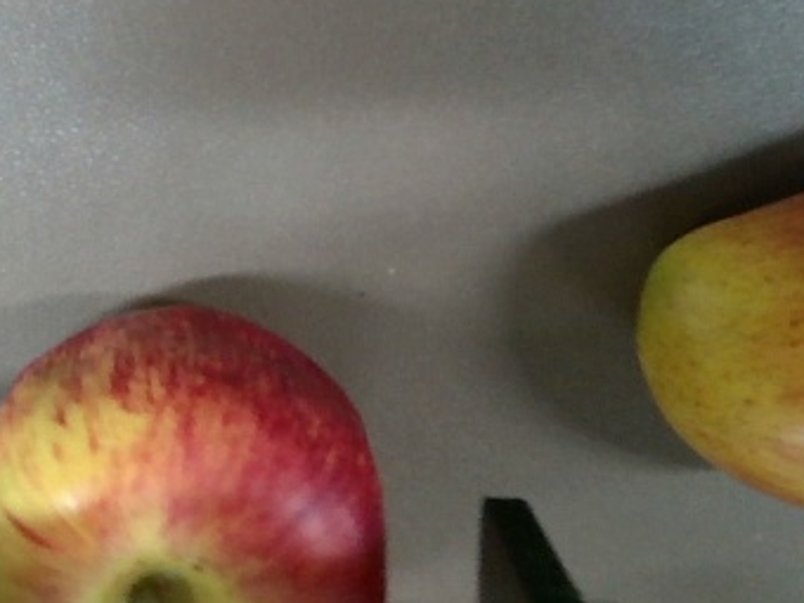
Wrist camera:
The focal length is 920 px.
Question: What's the move from fingertips to the apple seen at x=171, y=540, per gripper axis?
Answer: Left 0.4 cm, up 1.9 cm, back 3.5 cm.

